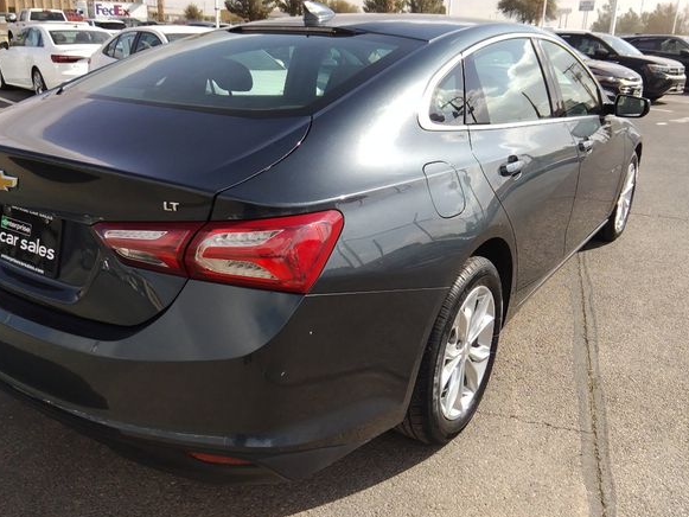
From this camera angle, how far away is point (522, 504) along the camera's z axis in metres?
2.30

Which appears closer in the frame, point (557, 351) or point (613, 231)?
point (557, 351)

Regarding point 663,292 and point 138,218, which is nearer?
point 138,218

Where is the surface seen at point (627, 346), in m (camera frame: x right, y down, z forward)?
(1.51, 0.47, 3.46)

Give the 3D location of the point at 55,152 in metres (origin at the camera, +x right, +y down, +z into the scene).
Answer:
(-0.87, -0.32, 1.95)

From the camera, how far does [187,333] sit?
171 cm

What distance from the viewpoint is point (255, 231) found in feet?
5.57

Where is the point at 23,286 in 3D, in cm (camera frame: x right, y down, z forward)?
(-100, 9, 203)

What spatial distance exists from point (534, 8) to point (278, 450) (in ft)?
243

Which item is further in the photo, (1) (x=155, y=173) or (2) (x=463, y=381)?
(2) (x=463, y=381)

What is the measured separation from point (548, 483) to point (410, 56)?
167cm

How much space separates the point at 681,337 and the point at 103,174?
3179mm

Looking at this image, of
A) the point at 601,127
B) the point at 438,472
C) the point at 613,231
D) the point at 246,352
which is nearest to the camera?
the point at 246,352

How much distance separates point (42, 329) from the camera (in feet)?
6.29

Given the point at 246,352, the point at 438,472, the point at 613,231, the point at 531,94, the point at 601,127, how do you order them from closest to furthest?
the point at 246,352 → the point at 438,472 → the point at 531,94 → the point at 601,127 → the point at 613,231

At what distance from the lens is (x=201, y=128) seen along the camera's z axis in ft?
6.63

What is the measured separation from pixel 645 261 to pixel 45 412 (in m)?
4.20

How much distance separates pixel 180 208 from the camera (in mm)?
1719

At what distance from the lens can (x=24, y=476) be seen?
235cm

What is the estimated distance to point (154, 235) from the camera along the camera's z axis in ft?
5.68

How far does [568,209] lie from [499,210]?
3.51 feet

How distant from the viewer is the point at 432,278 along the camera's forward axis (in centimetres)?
210

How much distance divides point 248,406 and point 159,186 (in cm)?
63
